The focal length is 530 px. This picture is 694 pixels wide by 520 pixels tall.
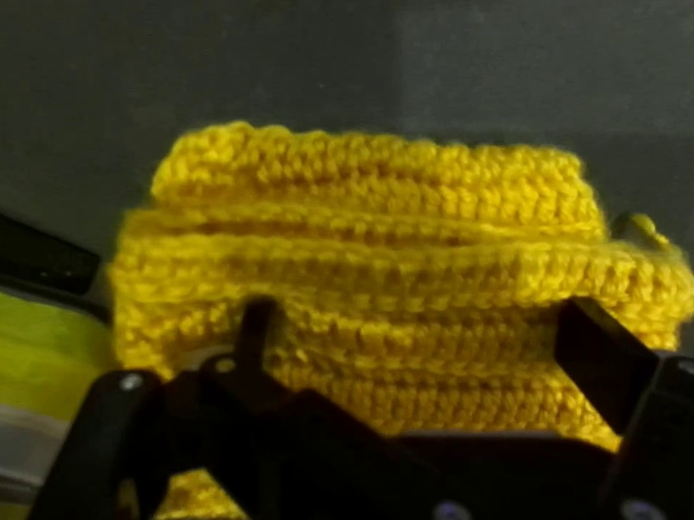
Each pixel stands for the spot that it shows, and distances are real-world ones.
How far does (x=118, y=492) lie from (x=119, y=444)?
0.010 meters

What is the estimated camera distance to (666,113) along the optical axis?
0.170 meters

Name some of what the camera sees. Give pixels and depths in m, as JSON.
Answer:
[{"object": "yellow towel", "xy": [378, 274], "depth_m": 0.144}]

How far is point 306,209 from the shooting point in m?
0.147

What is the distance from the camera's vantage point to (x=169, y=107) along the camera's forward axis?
5.87 inches

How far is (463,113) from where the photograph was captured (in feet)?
0.531

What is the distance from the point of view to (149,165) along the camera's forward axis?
6.20 inches

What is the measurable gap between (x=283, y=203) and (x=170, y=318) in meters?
0.045

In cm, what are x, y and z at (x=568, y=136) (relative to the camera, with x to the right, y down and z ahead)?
(6.9, -3.9, 17.0)

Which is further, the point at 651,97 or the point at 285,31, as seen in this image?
the point at 651,97

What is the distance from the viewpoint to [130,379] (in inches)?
4.11

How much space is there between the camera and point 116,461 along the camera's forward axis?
0.278 ft

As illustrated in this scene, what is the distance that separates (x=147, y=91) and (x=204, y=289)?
5.8cm

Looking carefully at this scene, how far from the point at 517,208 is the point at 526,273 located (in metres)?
0.022

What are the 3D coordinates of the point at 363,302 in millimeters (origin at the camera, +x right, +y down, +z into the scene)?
(4, 12, 146)

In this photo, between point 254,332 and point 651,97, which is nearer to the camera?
point 254,332

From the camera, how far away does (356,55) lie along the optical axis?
0.489ft
